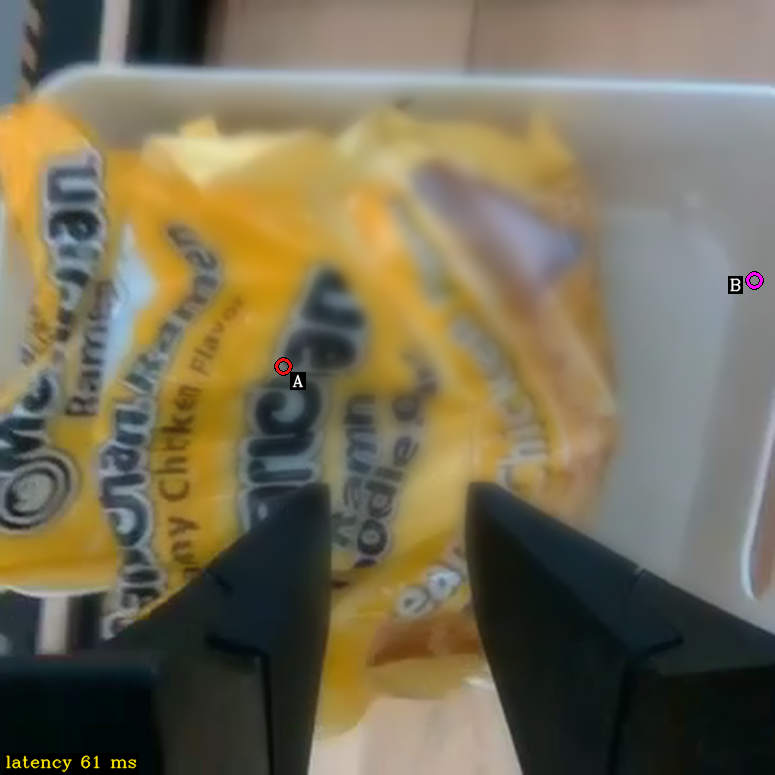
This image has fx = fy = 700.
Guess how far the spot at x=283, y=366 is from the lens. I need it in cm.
Roughly 14 centimetres.

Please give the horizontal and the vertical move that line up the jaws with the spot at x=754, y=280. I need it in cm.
Roughly 11 centimetres right and 2 centimetres up.

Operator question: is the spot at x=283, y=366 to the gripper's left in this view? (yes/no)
Yes.

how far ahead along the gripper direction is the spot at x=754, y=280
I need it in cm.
10 centimetres more.

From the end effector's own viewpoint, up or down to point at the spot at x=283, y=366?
Nudge it up.

